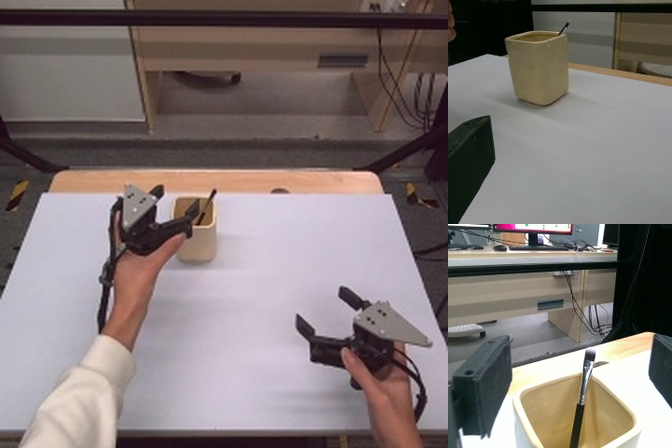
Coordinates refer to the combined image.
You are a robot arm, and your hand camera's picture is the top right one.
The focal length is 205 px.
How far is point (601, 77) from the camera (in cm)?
45.5
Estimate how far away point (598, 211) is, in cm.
18.3
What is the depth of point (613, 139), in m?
0.268
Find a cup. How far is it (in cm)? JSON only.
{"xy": [538, 66], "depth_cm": 30.9}
